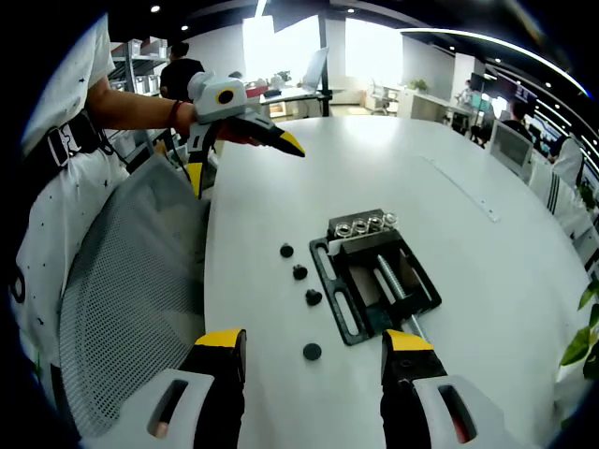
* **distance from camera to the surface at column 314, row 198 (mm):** 361
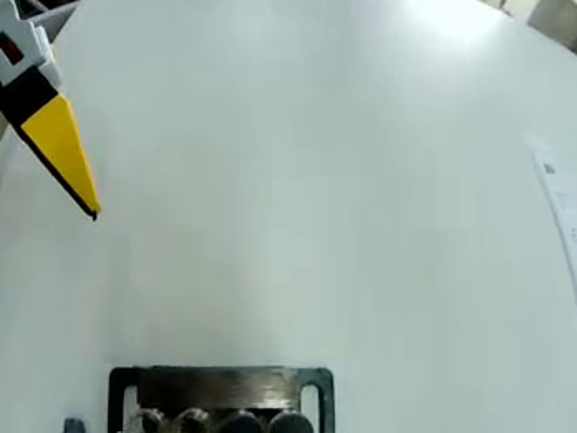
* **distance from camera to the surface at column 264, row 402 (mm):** 150
